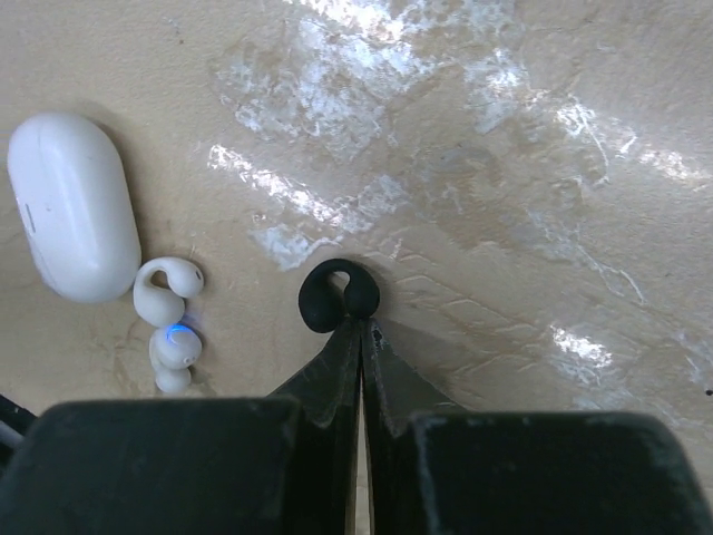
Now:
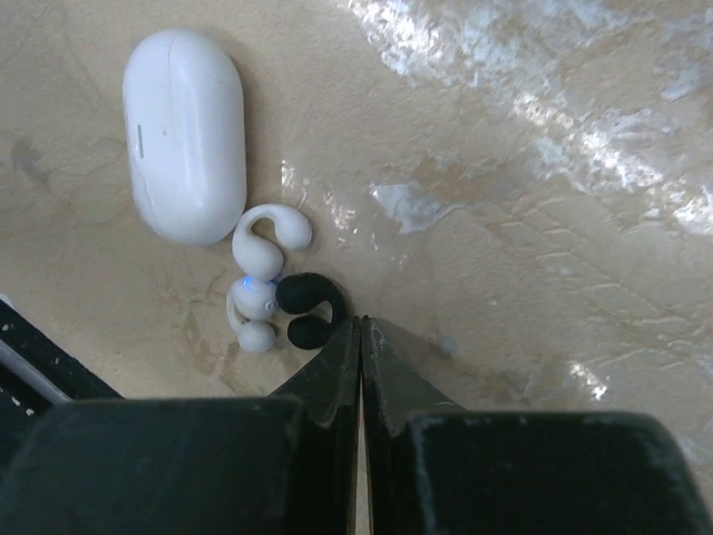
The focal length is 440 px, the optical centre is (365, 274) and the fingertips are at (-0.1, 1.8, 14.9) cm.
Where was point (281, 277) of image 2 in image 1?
[189, 319]
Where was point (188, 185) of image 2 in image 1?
[80, 251]
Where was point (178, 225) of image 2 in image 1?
[77, 287]
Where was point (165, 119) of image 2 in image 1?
[46, 198]
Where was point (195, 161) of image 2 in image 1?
[81, 230]
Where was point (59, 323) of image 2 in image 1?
[6, 378]
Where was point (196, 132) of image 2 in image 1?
[77, 205]
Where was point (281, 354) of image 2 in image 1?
[200, 388]
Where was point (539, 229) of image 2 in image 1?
[395, 256]
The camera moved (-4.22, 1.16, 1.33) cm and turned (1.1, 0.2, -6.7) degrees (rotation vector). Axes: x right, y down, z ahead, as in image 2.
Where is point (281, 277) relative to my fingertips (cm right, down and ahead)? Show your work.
Same point in image 1: (189, 319)
Lens distortion: small
With the camera's turn undone = (189, 319) rotated by (-1.1, -0.2, 6.7) degrees = (182, 307)
Parallax in x = 182 - 281 = -99 px
Pixels from centre = 182 - 365 = -183 px
Depth = (focal length * move right - pixels from centre * move ahead) / parallax = (440 * (-4.22) - (-183) * 1.33) / (-99) = (-1856.8 - (-243.39)) / (-99) = -1613.41 / (-99) = 16.3 cm
Right of the camera = (x - centre x) * depth / focal length = (281 - 365) * 16.3 / 440 = -3.1 cm
Down from the camera = (y - centre y) * depth / focal length = (277 - 274) * 16.3 / 440 = 0.1 cm
From the fingertips = (right, down, depth) - fingertips = (-3.1, 0.1, 16.3) - (-0.1, 1.8, 14.9) = (-3.0, -1.7, 1.4) cm
Between the fingers? no
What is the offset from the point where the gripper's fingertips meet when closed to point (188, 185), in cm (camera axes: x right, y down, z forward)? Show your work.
Same point in image 1: (80, 251)
Lens distortion: small
With the camera's turn undone = (80, 251) rotated by (-1.1, -0.2, 6.7) degrees = (82, 226)
Parallax in x = 82 - 188 = -106 px
Pixels from centre = 82 - 365 = -283 px
Depth = (focal length * move right - pixels from centre * move ahead) / parallax = (440 * (-4.22) - (-283) * 1.33) / (-106) = (-1856.8 - (-376.39)) / (-106) = -1480.41 / (-106) = 14.0 cm
Right of the camera = (x - centre x) * depth / focal length = (188 - 365) * 14.0 / 440 = -5.6 cm
Down from the camera = (y - centre y) * depth / focal length = (185 - 274) * 14.0 / 440 = -2.8 cm
From the fingertips = (right, down, depth) - fingertips = (-5.6, -2.8, 14.0) - (-0.1, 1.8, 14.9) = (-5.5, -4.6, -0.9) cm
Between the fingers? no
